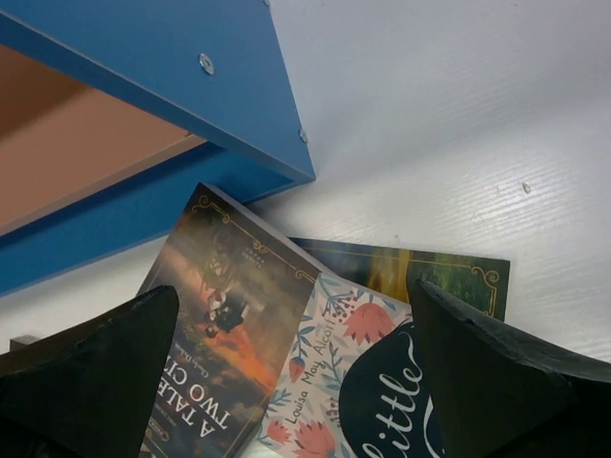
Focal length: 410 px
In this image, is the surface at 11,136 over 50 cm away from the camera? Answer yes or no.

no

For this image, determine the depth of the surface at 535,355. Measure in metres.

0.078 m

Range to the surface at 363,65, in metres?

0.319 m

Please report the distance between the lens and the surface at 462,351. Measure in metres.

0.098 m

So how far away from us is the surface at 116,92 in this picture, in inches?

6.0 in

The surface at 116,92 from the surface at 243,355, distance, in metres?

0.209 m

